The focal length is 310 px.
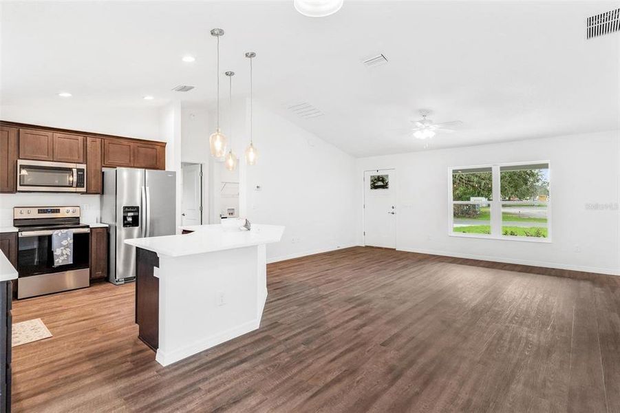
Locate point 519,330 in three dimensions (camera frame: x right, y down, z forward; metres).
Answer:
(2.13, 1.26, 3.21)

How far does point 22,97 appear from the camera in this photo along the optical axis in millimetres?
4320

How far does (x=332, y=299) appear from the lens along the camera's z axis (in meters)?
4.16

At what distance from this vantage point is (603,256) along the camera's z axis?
5633 mm

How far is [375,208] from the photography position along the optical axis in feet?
28.4

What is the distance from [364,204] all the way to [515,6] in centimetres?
632

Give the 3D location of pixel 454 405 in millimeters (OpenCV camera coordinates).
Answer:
(939, 1290, 2045)

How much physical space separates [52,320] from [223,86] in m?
3.82

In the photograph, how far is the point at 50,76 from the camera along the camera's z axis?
3.79m

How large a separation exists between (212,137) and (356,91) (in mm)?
2779

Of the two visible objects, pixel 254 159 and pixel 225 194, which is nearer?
pixel 254 159

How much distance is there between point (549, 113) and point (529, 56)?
6.35 feet

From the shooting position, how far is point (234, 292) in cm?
304

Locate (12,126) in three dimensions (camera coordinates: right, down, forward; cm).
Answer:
(-402, -108, 425)

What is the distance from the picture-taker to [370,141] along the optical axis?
7.48m

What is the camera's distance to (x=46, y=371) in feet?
7.95

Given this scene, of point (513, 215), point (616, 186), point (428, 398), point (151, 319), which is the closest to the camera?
point (428, 398)

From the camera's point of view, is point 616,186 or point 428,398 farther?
point 616,186

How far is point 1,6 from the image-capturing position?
2.44 meters

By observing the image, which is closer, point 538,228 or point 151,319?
point 151,319

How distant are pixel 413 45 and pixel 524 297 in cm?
360

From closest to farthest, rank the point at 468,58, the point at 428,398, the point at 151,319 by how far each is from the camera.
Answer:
the point at 428,398, the point at 151,319, the point at 468,58

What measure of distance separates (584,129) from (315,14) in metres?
5.95
